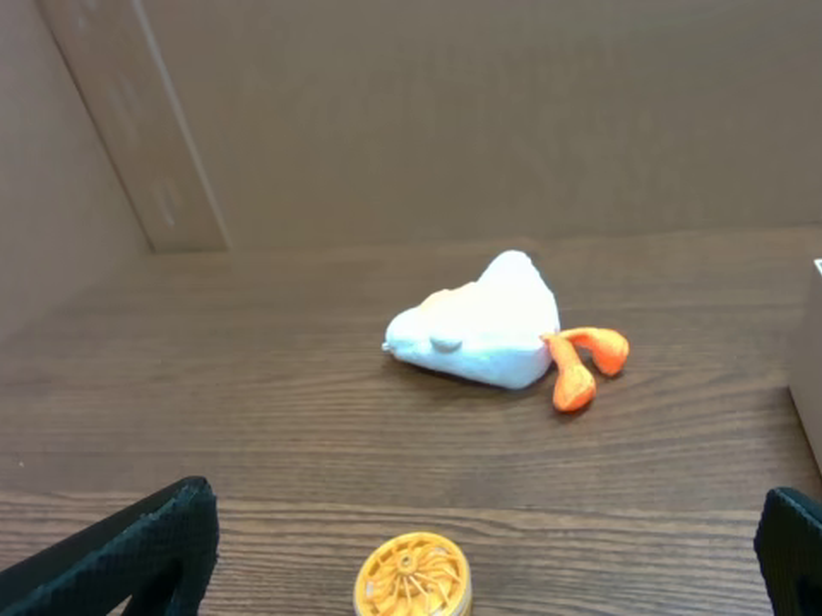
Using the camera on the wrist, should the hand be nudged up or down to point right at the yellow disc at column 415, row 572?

Down.

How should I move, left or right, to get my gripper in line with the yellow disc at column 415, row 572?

Left.

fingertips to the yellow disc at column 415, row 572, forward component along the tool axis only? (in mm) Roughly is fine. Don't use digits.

Ninety-nine millimetres.

